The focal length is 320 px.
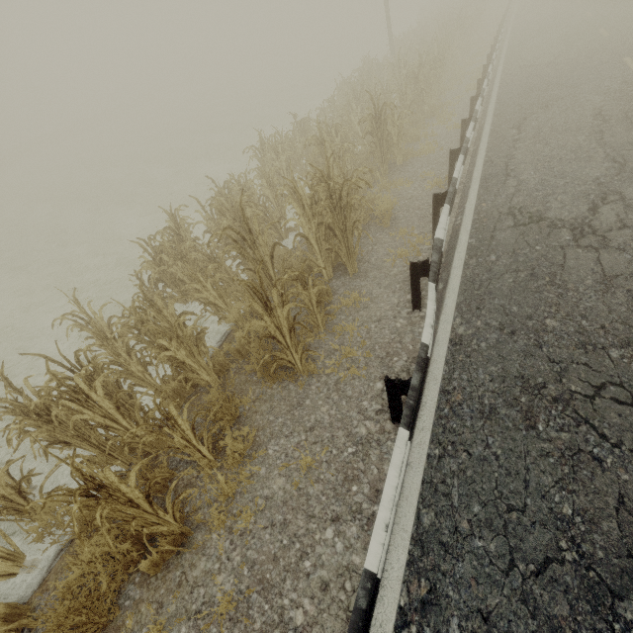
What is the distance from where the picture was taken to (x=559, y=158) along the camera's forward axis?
22.1 ft

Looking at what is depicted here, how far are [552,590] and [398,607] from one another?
1137mm

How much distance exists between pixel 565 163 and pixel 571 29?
1531 centimetres

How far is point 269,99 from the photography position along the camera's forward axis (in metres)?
29.5

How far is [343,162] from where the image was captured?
296 inches

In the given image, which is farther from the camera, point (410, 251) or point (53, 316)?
point (53, 316)

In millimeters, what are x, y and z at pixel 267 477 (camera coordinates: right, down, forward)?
(-568, 1866, 3674)

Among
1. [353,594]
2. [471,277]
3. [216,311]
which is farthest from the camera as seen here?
[216,311]

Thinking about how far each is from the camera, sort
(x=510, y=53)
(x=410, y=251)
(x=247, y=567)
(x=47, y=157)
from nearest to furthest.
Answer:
(x=247, y=567) → (x=410, y=251) → (x=510, y=53) → (x=47, y=157)

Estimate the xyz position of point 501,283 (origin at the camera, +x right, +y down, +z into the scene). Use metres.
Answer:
(2.72, -0.49, 4.64)

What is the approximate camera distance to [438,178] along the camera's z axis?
8008 mm

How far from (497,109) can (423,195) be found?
5.46 metres

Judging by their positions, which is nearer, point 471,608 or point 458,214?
point 471,608

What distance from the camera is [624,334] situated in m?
3.55

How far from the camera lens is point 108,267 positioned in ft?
35.6

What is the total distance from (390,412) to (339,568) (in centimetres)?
151

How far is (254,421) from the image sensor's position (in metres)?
4.25

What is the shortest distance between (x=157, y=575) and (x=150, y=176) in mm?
21622

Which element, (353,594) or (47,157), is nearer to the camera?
(353,594)

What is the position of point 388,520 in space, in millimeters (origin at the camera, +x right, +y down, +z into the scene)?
(513, 1461, 2264)

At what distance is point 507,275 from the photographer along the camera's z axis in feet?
15.5
